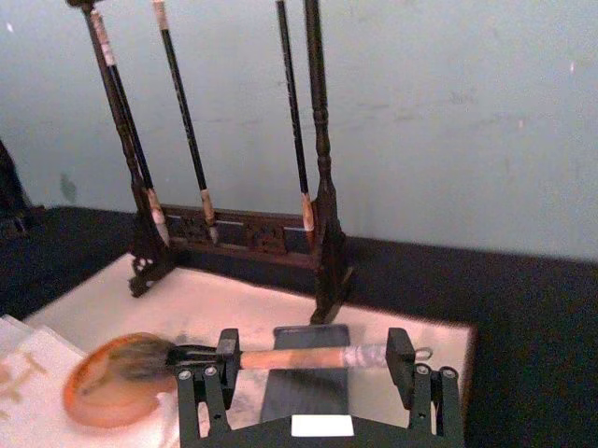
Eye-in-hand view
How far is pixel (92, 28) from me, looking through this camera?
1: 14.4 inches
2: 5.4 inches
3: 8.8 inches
1
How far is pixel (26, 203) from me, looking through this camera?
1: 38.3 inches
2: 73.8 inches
1
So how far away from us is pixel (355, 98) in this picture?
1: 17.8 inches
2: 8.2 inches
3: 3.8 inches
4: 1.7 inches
1
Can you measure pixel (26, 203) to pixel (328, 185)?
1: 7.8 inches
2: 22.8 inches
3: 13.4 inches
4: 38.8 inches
4
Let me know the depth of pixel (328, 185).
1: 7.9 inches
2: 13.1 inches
2
